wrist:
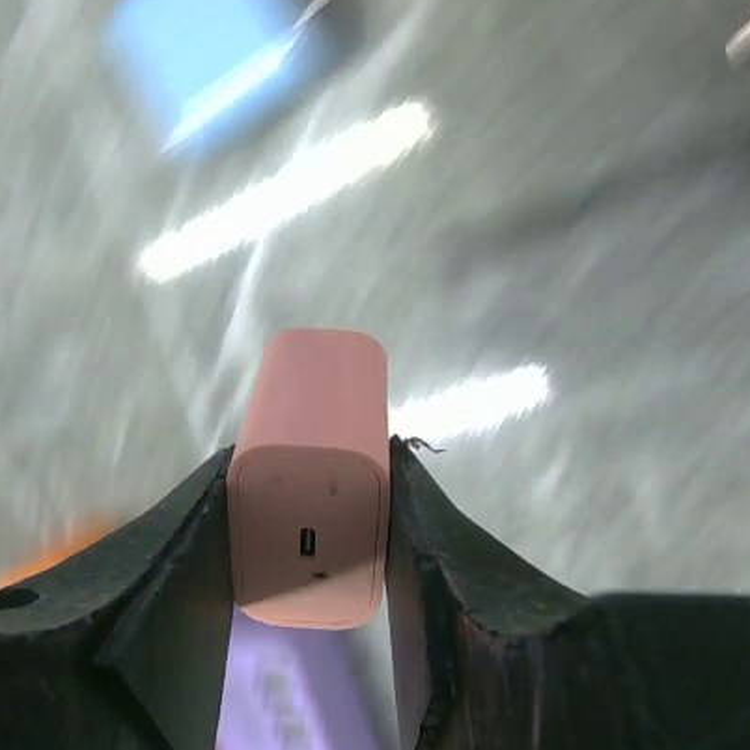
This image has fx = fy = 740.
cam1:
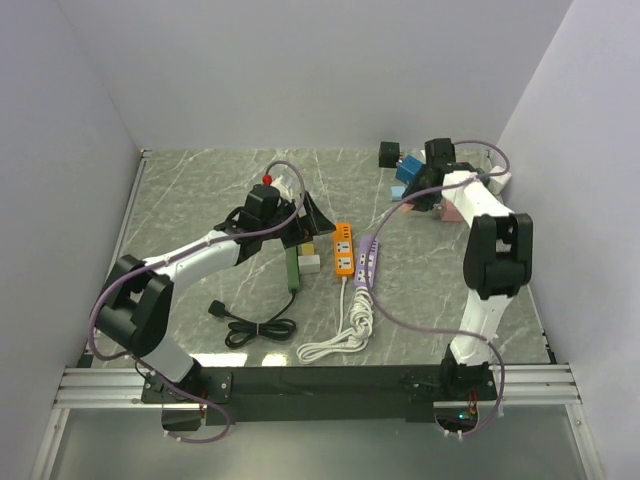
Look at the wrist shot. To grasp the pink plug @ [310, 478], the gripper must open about 1.1 inches.
